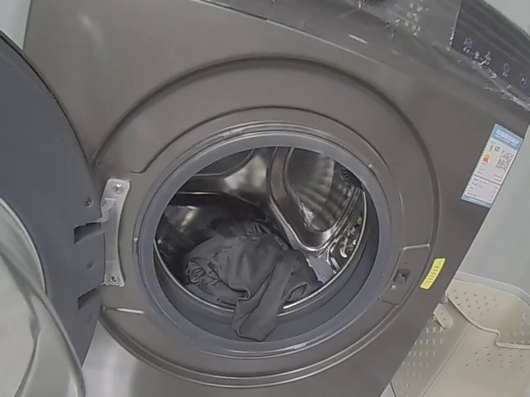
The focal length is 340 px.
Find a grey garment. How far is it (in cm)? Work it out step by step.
Position in the image: (244, 264)
Opposite edges: (221, 301), (282, 241)
Size in the image = sqrt((282 - 221)**2 + (301 - 241)**2) = 86 px
Real size ~ 13.9 cm
Distance from the camera = focal length * real size / size in the image = 340 * 13.9 / 86 = 55.0 cm
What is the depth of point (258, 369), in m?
0.508
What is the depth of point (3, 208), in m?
0.186
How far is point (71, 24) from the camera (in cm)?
22.7
